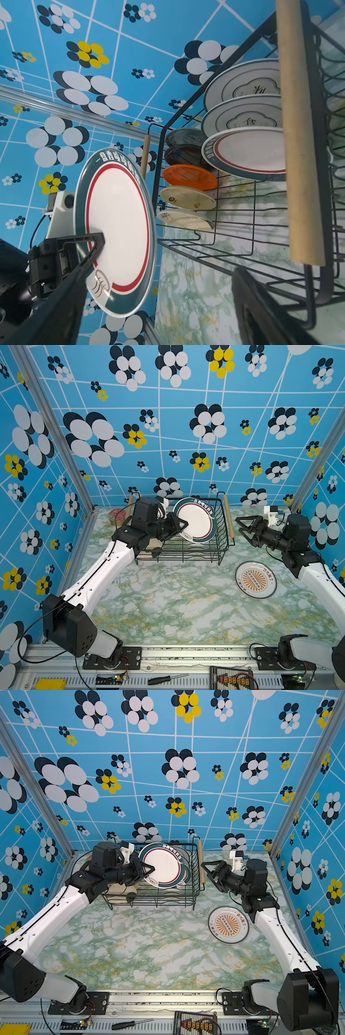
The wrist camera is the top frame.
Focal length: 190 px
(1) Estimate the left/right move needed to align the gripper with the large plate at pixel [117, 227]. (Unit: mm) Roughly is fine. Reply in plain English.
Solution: I need to move sideways to line up with the large plate at pixel [117, 227], and the move is 49 mm left.
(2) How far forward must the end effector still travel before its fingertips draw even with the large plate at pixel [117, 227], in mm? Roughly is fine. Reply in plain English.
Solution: The along-axis distance from the fingertips to the large plate at pixel [117, 227] works out to 128 mm.
